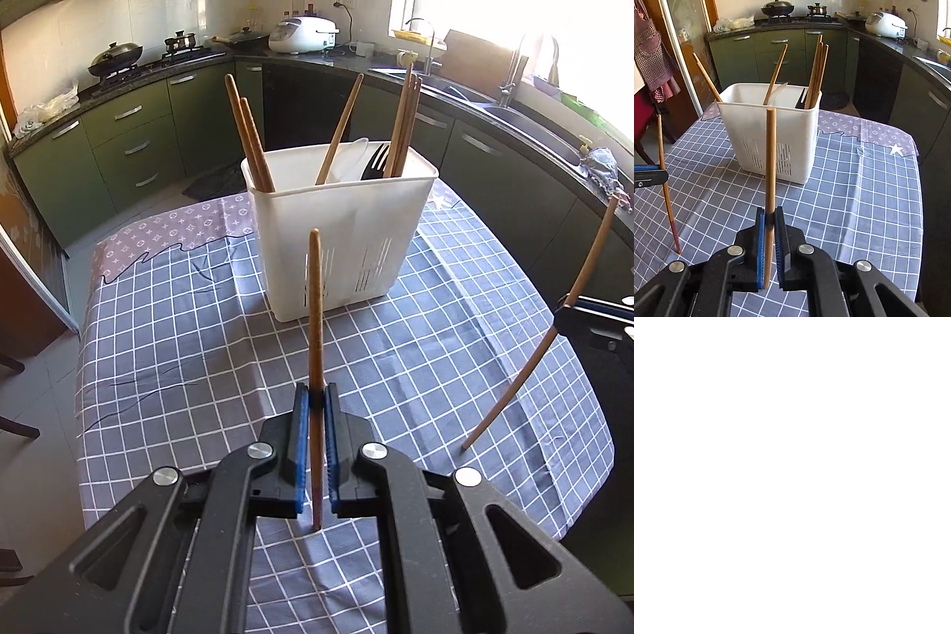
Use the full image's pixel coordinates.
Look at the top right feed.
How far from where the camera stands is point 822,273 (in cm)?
6.3

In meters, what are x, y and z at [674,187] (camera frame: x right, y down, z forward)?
(-0.245, 0.059, 0.326)

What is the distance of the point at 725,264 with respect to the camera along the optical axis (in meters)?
0.07

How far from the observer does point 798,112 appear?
212mm

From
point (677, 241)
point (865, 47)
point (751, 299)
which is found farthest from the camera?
point (865, 47)

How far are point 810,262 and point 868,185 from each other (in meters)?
0.29

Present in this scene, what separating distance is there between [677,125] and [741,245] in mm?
1652

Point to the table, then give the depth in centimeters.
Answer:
(858,199), 30.4 centimeters

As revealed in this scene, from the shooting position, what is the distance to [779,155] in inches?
11.11

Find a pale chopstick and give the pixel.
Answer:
(770, 157)

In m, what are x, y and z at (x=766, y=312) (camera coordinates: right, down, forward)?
(-0.027, 0.206, 0.184)

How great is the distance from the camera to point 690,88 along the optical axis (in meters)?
1.10

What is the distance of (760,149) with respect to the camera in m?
0.29

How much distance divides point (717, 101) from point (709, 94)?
1443mm

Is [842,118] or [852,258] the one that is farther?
[842,118]

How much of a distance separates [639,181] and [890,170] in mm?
410

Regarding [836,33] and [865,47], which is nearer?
[865,47]

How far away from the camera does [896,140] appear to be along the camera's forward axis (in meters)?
0.41

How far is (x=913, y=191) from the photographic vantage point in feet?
1.01
